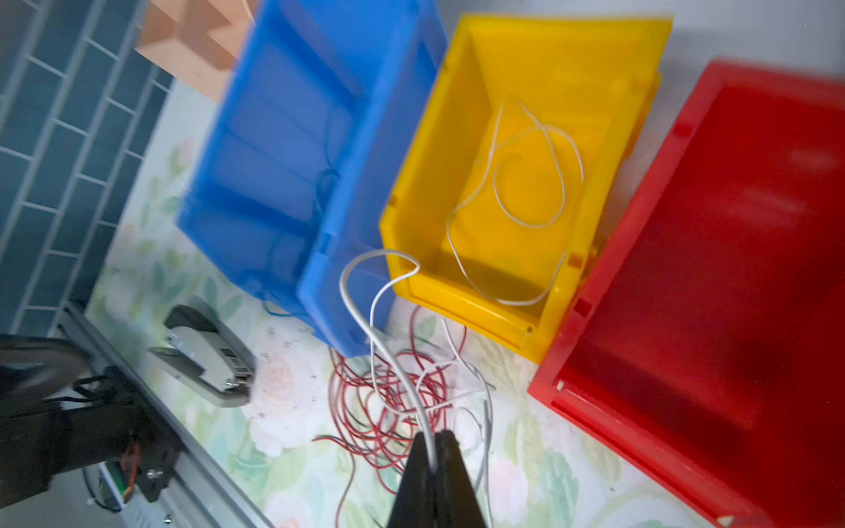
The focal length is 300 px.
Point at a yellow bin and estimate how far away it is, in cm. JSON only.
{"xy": [576, 68], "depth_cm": 18.5}
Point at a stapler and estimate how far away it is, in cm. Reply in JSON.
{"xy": [207, 364], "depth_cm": 31.3}
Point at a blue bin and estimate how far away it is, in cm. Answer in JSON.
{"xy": [312, 134], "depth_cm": 28.6}
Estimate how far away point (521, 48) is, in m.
0.19
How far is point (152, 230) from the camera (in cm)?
44.2
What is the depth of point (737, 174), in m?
0.17
